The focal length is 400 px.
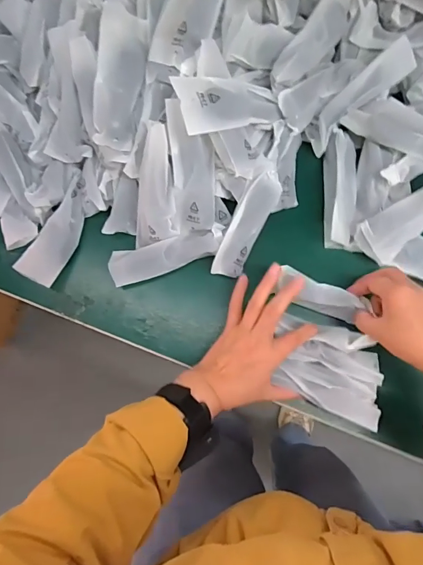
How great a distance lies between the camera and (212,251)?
0.490 m

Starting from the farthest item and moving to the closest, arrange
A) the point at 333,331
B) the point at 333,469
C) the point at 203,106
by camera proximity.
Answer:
1. the point at 333,469
2. the point at 333,331
3. the point at 203,106

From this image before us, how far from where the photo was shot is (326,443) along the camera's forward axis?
1142 millimetres

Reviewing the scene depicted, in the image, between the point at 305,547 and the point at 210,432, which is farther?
the point at 210,432

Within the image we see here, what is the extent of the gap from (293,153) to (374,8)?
18.3 centimetres

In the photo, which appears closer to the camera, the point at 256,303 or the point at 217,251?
the point at 256,303

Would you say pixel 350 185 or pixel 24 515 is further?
pixel 350 185

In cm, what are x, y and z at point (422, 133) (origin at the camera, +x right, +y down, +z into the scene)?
(24.3, -17.1, 46.0)

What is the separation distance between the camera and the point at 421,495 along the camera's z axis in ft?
3.600

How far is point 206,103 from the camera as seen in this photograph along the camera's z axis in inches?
16.66

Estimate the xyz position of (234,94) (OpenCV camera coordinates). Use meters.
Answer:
(0.026, -0.209, 0.445)

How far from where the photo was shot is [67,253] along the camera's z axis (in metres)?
0.511

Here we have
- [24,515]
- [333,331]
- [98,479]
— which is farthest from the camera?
[333,331]

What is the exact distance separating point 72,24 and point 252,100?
0.725ft

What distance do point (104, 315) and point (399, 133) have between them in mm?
422

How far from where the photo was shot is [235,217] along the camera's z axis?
0.482m

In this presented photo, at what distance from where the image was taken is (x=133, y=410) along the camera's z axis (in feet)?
1.263

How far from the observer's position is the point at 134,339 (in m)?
0.509

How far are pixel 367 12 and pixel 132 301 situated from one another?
1.467 ft

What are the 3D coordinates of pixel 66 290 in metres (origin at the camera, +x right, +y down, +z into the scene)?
(-0.188, 0.010, 0.516)

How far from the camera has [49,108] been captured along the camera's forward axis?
1.609 feet

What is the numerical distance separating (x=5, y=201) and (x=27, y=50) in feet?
0.594

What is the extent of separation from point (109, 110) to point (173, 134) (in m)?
0.078
